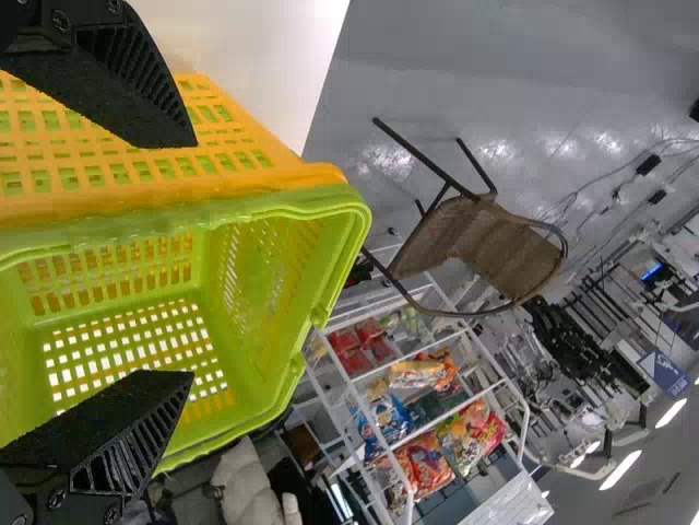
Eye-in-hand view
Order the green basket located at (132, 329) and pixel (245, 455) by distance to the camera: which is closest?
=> green basket located at (132, 329)
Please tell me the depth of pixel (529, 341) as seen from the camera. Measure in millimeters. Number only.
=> 3672
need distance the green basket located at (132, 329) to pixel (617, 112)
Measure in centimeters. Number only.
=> 308.8
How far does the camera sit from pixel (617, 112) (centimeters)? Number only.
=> 267.3
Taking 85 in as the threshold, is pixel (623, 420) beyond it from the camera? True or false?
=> true
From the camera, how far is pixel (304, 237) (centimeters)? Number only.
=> 33.1
